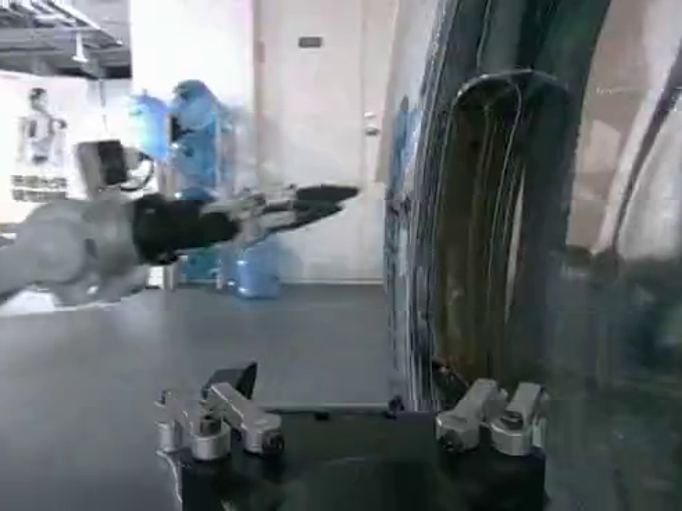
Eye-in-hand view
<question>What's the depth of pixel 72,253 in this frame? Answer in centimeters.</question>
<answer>42.8 cm</answer>
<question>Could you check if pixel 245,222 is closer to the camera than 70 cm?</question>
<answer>Yes</answer>
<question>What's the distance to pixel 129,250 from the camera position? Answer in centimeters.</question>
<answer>43.8 cm</answer>
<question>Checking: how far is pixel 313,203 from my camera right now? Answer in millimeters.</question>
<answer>465 mm</answer>
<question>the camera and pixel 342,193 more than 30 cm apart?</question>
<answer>Yes</answer>
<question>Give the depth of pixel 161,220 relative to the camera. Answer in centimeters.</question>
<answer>43.1 cm</answer>
